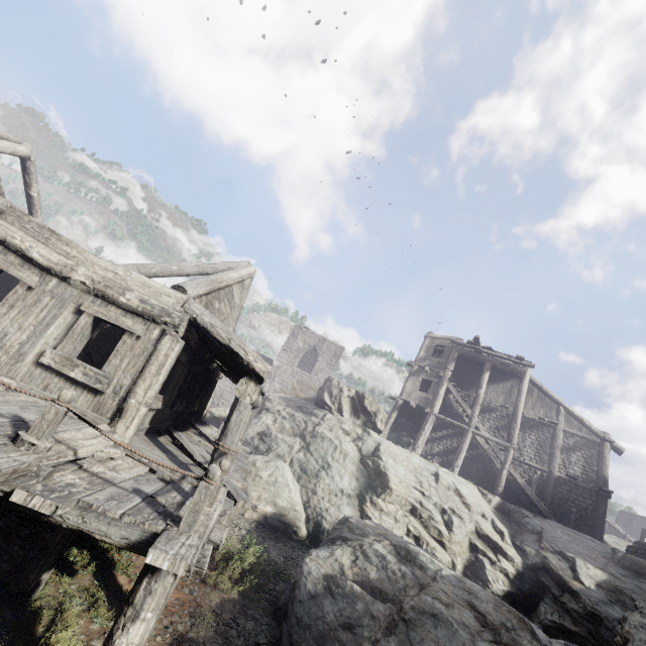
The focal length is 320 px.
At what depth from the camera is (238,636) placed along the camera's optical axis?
656 cm

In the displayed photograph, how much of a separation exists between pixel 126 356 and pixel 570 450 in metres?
24.5

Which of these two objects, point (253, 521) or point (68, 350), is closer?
point (68, 350)

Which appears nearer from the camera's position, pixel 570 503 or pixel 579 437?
pixel 570 503

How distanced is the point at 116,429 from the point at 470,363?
23584 millimetres

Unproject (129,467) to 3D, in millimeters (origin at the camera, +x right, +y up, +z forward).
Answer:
(-3345, -2507, 5590)

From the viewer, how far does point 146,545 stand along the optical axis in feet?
12.5

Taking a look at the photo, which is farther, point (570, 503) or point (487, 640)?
point (570, 503)

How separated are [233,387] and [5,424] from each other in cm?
2967

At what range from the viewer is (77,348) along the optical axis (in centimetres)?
659

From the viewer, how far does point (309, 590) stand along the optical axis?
23.5 ft

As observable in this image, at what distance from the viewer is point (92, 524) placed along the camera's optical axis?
12.4 ft

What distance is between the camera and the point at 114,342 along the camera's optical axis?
357 inches

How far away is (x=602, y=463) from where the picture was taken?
19.1 m

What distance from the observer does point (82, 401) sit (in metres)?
6.23

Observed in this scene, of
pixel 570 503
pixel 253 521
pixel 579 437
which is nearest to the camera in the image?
pixel 253 521

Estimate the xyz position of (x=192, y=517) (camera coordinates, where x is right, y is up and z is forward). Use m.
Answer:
(-1.64, -2.44, 4.05)

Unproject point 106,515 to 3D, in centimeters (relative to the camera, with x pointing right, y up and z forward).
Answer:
(-259, -230, 386)

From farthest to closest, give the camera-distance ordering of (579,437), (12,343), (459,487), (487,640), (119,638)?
(579,437), (459,487), (12,343), (487,640), (119,638)

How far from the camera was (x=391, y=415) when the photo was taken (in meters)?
21.8

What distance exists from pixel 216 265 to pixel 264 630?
10039mm

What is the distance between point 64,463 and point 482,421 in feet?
76.5

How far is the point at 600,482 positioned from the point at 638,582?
25.5ft
